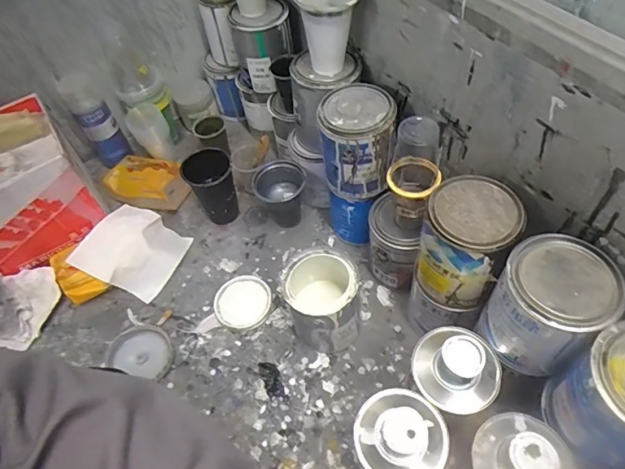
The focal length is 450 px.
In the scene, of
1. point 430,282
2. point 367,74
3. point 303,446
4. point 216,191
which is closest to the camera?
point 430,282

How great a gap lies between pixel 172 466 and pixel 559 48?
41.1 centimetres

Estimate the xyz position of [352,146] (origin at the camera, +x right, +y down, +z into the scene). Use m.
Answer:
(0.054, -0.118, 0.601)

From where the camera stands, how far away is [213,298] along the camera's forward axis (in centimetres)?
76.7

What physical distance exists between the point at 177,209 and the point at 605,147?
71.8 centimetres

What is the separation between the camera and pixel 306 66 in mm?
684

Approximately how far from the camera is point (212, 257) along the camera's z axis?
82.4 cm

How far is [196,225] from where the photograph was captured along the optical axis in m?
0.865

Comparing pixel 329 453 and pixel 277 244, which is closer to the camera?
pixel 329 453

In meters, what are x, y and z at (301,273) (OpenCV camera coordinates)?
(-0.017, 0.062, 0.709)

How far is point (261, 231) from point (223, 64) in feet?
1.188

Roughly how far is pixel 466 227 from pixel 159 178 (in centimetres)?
60.4

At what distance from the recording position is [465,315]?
1.944 ft

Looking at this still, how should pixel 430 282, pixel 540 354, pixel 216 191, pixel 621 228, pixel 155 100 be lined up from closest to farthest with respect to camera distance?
pixel 621 228
pixel 540 354
pixel 430 282
pixel 216 191
pixel 155 100

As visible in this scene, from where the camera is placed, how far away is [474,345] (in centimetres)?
48.6

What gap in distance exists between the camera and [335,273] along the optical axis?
0.718 meters

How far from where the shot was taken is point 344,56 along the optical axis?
0.656 m

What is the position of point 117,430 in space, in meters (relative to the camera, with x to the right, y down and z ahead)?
(-0.114, 0.114, 0.261)

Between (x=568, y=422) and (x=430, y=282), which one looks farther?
(x=430, y=282)

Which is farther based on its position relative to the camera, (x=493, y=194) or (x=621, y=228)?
(x=493, y=194)

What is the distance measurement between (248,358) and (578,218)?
0.491 metres

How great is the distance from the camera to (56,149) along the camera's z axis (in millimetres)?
738

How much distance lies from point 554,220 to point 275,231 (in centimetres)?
48.0
